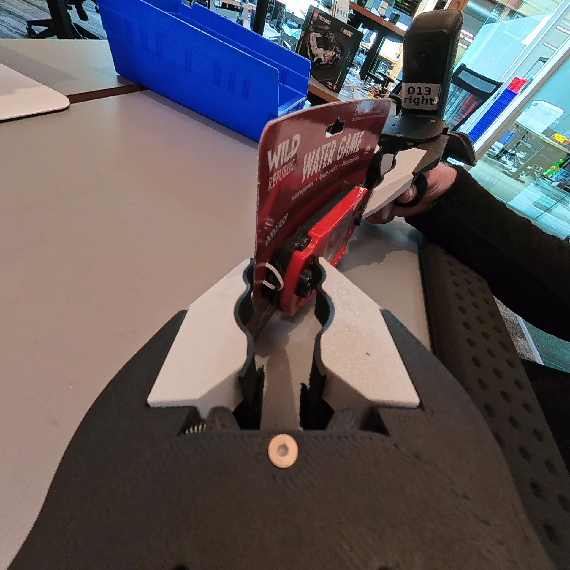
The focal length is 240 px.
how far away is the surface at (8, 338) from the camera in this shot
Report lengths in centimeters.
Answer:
approximately 13.9 cm
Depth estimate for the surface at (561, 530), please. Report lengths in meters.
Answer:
approximately 0.153 m
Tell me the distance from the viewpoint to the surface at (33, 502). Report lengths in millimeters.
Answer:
approximately 106 mm
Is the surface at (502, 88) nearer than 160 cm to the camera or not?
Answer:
no
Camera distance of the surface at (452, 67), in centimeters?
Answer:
approximately 23.1 cm
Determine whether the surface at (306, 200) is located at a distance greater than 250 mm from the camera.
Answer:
no
